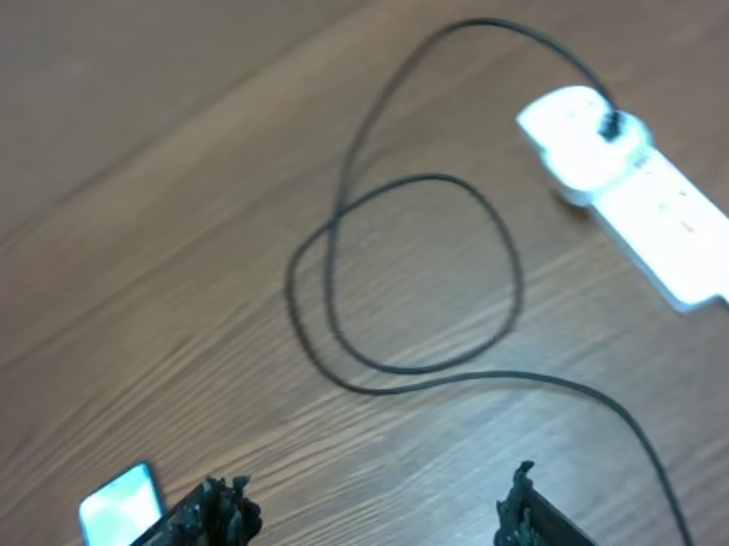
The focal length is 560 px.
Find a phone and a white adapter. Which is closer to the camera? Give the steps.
Phone: pixel (124, 507), depth ≈ 47.0 cm
White adapter: pixel (614, 174), depth ≈ 39.8 cm
Compare the depths: 39.8 < 47.0
Answer: white adapter
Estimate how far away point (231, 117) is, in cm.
60.7
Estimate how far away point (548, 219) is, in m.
0.452
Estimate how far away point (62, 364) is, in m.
0.560
